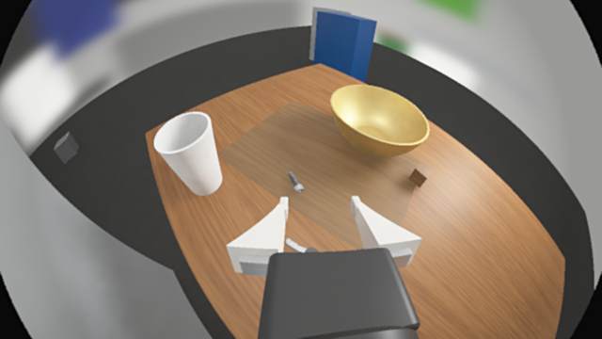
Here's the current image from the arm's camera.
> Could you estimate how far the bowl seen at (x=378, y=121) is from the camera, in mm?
roughly 389 mm
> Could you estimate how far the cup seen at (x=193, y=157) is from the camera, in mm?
roughly 204 mm
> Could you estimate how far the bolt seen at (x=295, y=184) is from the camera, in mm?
roughly 280 mm
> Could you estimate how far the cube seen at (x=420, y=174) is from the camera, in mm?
roughly 280 mm
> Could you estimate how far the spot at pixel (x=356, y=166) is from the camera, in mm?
roughly 319 mm
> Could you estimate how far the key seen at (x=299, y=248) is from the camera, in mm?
roughly 226 mm
